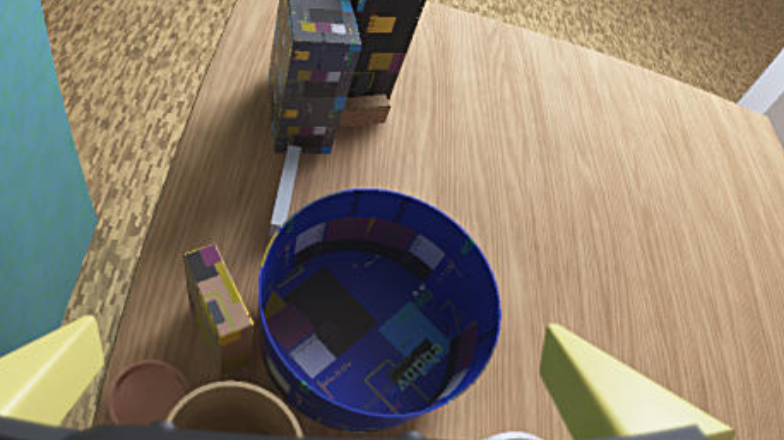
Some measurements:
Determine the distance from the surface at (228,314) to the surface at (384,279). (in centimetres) 16 cm
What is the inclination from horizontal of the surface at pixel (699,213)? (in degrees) 0 degrees
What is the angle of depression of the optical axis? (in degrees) 54 degrees
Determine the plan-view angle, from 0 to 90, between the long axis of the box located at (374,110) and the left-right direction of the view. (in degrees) 21 degrees
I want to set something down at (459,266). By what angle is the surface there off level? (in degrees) 86 degrees
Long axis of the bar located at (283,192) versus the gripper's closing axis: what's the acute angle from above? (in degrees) 85 degrees
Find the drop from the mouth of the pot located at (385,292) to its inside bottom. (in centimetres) 8 cm
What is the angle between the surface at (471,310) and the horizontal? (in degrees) 86 degrees
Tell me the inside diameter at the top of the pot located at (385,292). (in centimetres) 15 cm
